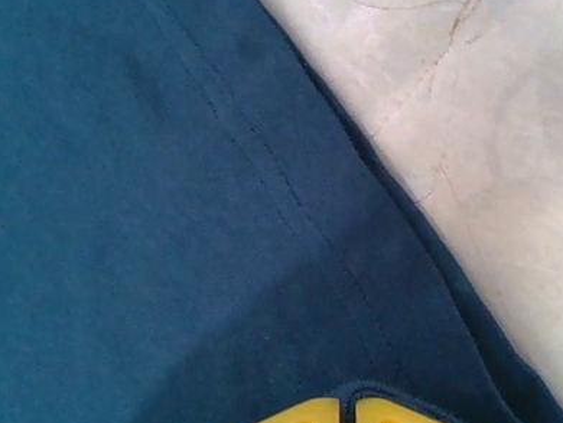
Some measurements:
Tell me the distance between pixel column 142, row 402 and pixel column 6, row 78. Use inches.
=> 4.2
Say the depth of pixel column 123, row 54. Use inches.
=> 6.2
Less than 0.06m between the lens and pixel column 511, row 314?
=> No
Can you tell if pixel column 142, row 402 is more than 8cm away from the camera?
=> Yes
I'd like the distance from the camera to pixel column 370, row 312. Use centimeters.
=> 13.6
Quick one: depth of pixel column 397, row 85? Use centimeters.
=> 12.2
